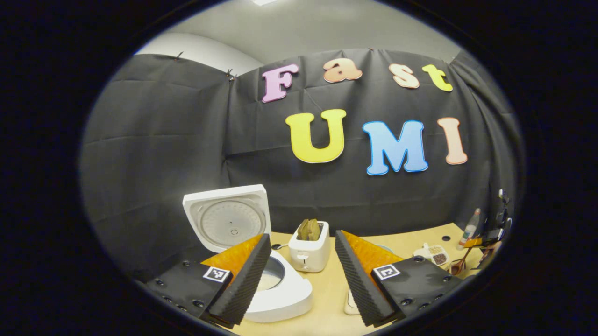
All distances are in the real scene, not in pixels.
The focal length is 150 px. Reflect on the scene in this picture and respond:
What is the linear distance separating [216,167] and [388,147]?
1117 millimetres

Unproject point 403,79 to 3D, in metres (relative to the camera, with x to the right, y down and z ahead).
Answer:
(0.651, -0.646, 0.584)

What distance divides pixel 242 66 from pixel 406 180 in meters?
2.745

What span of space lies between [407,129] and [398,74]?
436mm

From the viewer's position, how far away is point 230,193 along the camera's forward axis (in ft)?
1.207

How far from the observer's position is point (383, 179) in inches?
28.08

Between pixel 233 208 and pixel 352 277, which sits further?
pixel 233 208

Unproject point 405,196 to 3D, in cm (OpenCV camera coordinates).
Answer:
(58.8, 16.5, 66.7)

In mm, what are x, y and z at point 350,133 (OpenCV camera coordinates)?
(279, -231, 765)

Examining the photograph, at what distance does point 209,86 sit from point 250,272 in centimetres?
135.6

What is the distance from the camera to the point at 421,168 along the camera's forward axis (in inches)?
24.23

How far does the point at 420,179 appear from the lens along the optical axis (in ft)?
2.048

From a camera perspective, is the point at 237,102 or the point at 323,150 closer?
the point at 323,150

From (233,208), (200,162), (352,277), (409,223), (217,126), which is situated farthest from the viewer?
(217,126)

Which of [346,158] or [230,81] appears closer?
[346,158]

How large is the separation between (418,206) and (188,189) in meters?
1.387

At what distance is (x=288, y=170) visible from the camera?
905mm

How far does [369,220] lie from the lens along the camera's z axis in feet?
2.469

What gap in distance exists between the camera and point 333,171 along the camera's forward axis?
0.813 meters

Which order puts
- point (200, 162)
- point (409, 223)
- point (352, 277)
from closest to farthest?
point (352, 277) → point (409, 223) → point (200, 162)

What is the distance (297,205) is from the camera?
35.55 inches

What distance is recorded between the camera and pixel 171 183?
63.0 centimetres

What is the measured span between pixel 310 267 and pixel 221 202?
0.439 m
